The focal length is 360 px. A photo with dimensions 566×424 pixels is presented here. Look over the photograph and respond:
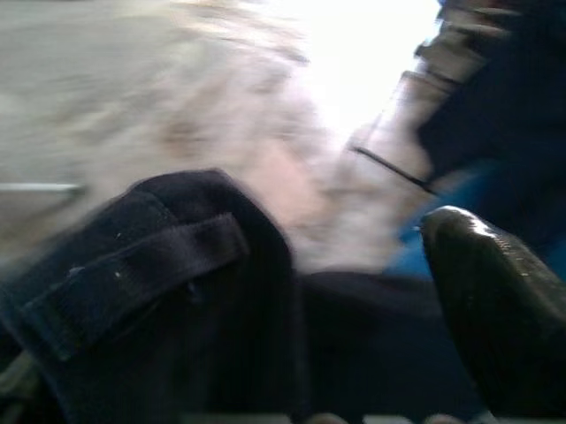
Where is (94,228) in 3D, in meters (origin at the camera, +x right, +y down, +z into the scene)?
(-0.037, 0.004, 0.070)

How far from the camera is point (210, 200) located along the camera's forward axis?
9.1 cm

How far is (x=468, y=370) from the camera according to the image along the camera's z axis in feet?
0.240

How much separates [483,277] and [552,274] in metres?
0.011

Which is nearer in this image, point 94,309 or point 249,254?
point 94,309

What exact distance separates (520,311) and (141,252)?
70 millimetres

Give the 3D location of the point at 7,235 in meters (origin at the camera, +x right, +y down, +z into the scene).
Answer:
(-0.650, 0.066, 0.843)

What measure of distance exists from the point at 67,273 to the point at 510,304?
79mm

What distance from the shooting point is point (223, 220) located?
9.0 cm

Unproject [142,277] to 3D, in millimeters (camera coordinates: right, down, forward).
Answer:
(-26, 13, 67)

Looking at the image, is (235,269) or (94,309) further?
(235,269)

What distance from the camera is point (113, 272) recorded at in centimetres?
6.4

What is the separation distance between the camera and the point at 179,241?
0.248ft

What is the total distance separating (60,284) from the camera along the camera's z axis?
0.061 meters

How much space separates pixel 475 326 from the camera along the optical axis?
7.2 centimetres

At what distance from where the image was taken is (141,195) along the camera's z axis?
81 mm

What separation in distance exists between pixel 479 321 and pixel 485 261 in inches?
0.48

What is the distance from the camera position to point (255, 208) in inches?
4.14

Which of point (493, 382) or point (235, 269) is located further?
point (235, 269)
